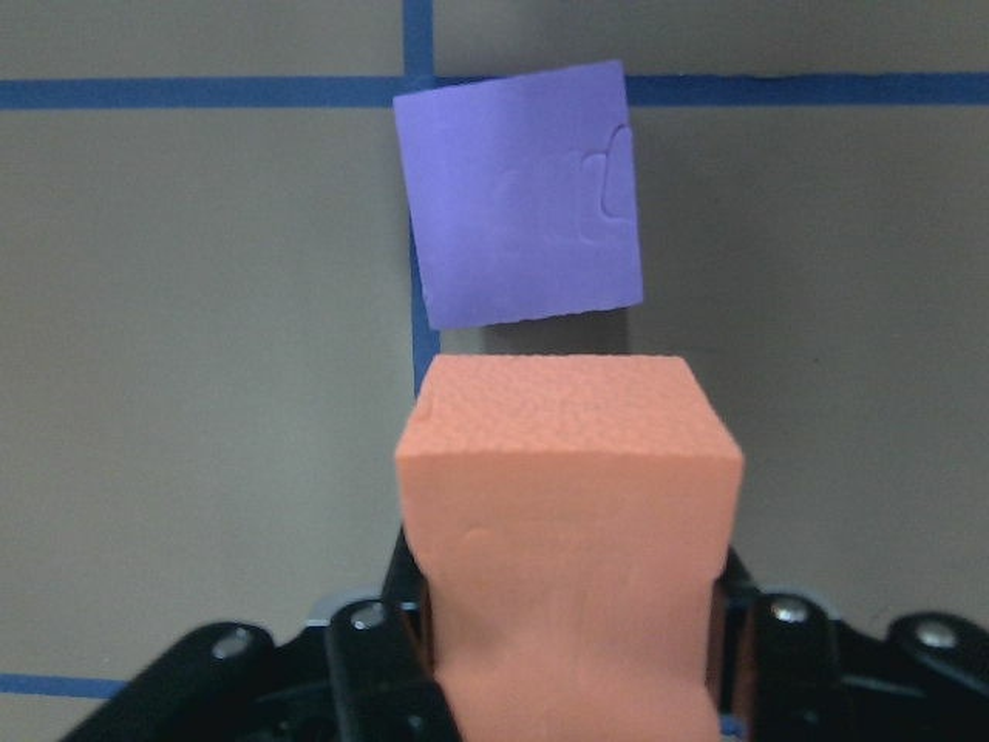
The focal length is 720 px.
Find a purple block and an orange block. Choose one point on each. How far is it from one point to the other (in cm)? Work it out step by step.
Purple block: at (519, 170), depth ~ 17.4 cm
Orange block: at (567, 483), depth ~ 11.6 cm
Difference across the image ~ 6.7 cm
Depth difference = 17.4 - 11.6 = 5.8 cm
Distance = sqrt(difference across the image**2 + depth difference**2) = sqrt(6.7**2 + 5.8**2) = 8.9 cm
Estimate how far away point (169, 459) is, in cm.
26.5
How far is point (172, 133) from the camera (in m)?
0.241
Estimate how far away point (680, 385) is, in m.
0.138
